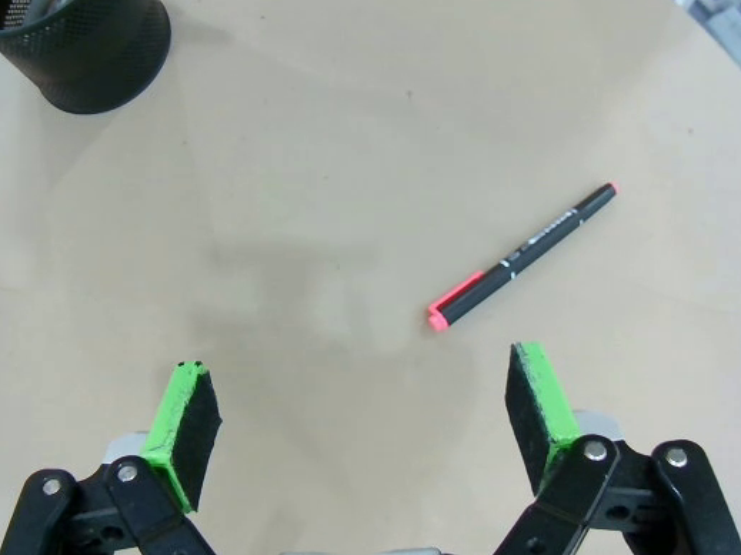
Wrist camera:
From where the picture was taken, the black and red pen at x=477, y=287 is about 9.7 in away.
